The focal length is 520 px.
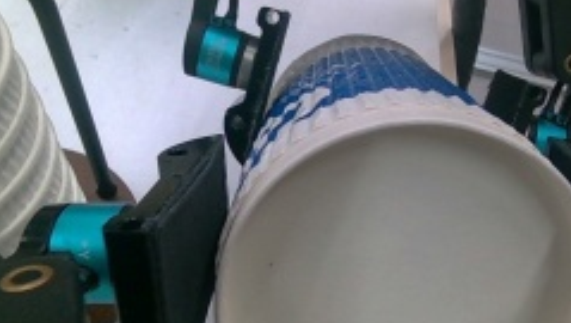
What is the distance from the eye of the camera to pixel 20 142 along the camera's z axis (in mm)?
159

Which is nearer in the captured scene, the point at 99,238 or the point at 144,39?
the point at 99,238

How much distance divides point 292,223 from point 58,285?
1.27 inches

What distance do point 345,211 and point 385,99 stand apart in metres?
0.018

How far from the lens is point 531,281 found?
3.09 inches

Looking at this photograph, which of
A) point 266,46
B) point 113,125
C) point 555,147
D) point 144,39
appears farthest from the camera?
point 144,39

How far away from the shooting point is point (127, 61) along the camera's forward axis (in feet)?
1.012

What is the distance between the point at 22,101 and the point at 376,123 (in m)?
0.124

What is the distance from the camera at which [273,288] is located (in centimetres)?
8.2

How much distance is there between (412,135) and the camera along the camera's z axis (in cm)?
7.4

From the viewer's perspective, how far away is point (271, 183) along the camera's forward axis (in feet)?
0.245

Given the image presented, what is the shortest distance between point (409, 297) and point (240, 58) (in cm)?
7.7

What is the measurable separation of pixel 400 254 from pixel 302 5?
29.4 cm

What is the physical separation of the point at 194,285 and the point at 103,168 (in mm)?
157

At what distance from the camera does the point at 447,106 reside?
0.076 meters

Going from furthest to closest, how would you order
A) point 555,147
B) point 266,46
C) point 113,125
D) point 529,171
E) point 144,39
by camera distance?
point 144,39
point 113,125
point 266,46
point 555,147
point 529,171

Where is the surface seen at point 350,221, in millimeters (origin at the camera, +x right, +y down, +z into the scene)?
(10, 9, 79)

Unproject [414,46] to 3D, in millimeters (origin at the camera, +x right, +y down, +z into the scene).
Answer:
(85, -75, 334)

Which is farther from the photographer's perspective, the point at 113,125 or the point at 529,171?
the point at 113,125

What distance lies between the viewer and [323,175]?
0.077 m

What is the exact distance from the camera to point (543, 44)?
0.134m

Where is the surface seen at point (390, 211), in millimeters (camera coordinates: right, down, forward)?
(16, 8, 78)

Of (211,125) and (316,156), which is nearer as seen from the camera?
(316,156)
